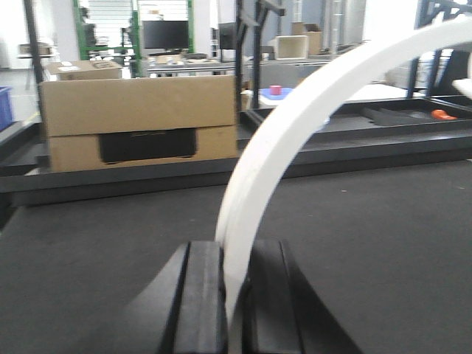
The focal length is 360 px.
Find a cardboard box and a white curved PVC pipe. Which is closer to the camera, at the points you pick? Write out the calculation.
Cardboard box: at (141, 122), depth ≈ 85.2 cm
White curved PVC pipe: at (310, 110), depth ≈ 9.1 cm
Compare the depths: 9.1 < 85.2
Answer: white curved PVC pipe
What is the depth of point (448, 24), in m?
0.091
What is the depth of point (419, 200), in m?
0.888
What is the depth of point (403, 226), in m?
0.782
